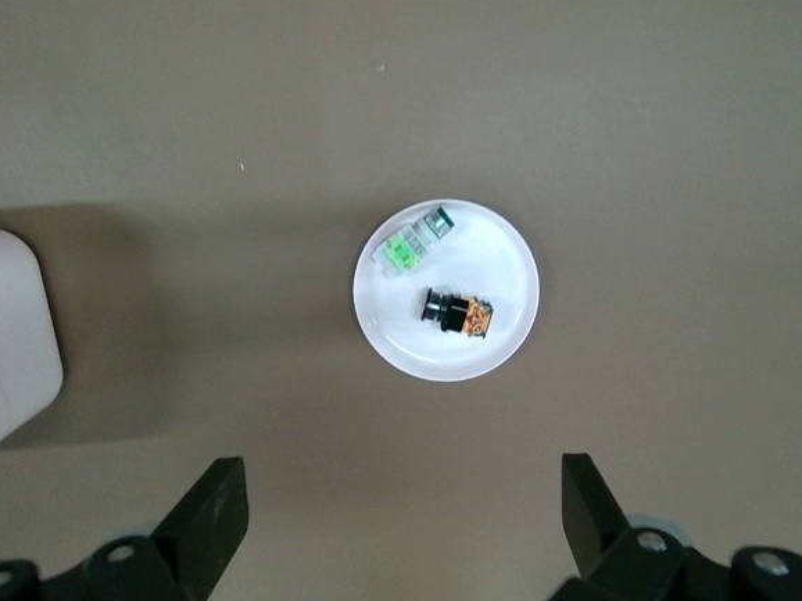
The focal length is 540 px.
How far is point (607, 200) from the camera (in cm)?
53.6
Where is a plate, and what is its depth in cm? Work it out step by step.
Position in the image: (483, 260)
Edge pixels: (353, 290), (539, 290)
Size in the image = 539 - 353 = 186 px
True size ≈ 18.7 cm
Depth = focal length * true size / size in the image = 540 * 18.7 / 186 = 54.3 cm
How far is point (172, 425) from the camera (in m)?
0.583
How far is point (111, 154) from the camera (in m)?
0.531
